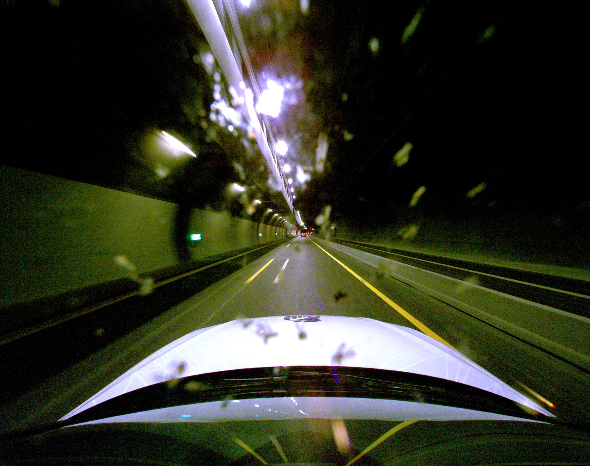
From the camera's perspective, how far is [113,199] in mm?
7327

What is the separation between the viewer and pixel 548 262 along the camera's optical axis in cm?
912

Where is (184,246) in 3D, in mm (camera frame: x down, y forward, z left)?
(782, 11989, 6213)

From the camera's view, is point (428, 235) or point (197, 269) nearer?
point (197, 269)

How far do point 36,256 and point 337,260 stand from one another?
10.9m

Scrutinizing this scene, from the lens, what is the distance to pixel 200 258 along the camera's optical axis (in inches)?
530

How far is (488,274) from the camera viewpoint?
25.2ft

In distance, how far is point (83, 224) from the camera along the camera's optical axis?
648cm

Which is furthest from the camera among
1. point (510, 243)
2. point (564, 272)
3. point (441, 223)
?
point (441, 223)

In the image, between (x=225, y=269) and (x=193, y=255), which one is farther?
(x=193, y=255)

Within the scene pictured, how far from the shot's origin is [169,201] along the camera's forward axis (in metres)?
10.3

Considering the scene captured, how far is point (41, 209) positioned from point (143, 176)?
3199mm

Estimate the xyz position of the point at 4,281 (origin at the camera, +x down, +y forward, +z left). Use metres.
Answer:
(1.05, 4.69, 6.26)

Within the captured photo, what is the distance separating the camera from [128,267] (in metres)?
7.97

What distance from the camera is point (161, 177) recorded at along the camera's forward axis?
9.09 metres

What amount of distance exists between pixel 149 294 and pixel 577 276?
42.3 feet

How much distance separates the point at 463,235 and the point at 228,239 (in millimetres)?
17520

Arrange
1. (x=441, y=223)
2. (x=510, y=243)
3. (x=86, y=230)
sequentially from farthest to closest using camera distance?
1. (x=441, y=223)
2. (x=510, y=243)
3. (x=86, y=230)

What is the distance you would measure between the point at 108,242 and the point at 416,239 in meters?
21.1

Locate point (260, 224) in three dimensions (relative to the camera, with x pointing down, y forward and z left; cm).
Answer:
(-105, 3274, 571)

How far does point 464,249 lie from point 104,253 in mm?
18118

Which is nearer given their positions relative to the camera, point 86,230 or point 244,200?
point 86,230

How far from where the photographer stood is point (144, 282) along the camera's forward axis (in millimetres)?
6887
